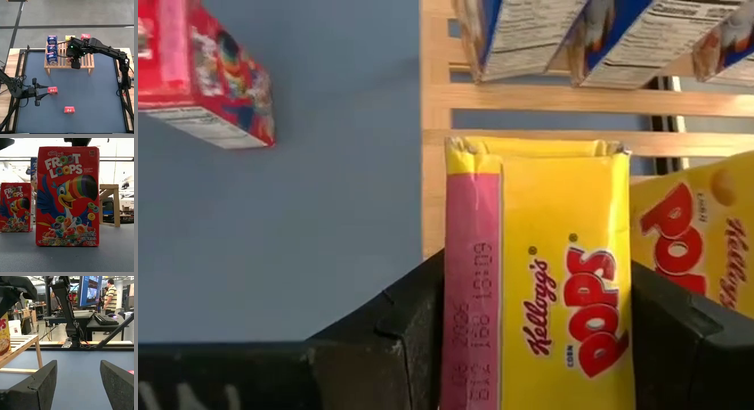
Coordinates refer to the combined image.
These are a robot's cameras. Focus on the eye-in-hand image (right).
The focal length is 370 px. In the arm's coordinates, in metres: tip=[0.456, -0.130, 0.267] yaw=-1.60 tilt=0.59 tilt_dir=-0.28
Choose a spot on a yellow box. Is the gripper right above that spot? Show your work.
Yellow box: at (542, 297)
Where the gripper would land: (534, 266)
Error right in the image ≈ -0.006 m (measured parallel to the ground, though from here the point appears right of the landing spot)
Error up in the image ≈ -0.008 m
Image right, in the arm's axes = (cos(yaw), sin(yaw)) = (cos(-1.60), sin(-1.60)) = (-0.029, -1.000)
Image up, in the arm's axes = (-sin(yaw), cos(yaw)) = (1.000, -0.029)
Move = error right × image right + error up × image up = -0.006 × (-0.029, -1.000) + (-0.008) × (1.000, -0.029) = (-0.008, 0.006) m
Goal = tip + move = (0.456, -0.130) + (-0.008, 0.006) = (0.448, -0.124) m
Length of the move = √((-0.008)² + 0.006²) = 0.010 m
Lined up (within 0.02 m)? 0.010 < 0.02, so yes
